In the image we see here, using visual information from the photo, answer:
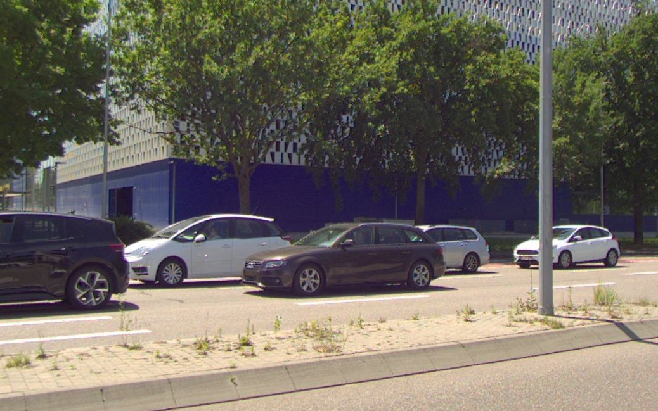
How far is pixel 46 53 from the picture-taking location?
24677 millimetres

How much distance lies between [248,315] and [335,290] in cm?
372

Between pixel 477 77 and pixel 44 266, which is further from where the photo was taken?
pixel 477 77

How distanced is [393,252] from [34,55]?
2253cm

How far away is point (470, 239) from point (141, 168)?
3107cm

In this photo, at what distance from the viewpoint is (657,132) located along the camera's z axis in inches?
1583

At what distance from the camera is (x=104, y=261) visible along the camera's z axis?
397 inches

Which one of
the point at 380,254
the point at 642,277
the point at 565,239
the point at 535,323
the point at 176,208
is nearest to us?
the point at 535,323

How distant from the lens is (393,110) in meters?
28.7

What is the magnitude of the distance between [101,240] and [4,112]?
17.9 m

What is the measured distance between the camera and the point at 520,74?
29.7 m

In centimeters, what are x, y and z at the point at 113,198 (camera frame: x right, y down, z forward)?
(-1903, -58, 5368)

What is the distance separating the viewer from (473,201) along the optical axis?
55812 mm

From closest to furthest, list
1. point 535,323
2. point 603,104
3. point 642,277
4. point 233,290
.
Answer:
point 535,323 < point 233,290 < point 642,277 < point 603,104

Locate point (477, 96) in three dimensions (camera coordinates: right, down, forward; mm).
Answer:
(6759, -4824, 29244)

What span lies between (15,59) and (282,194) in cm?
2186

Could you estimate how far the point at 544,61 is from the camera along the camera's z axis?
8.23 m

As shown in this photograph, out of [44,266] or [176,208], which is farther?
[176,208]

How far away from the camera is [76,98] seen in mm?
24799

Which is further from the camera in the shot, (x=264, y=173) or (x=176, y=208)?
(x=264, y=173)

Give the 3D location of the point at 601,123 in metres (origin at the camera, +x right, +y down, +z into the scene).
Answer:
(16.06, -4.65, 38.09)

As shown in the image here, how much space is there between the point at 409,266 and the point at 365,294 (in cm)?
238

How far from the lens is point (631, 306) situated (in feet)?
27.8
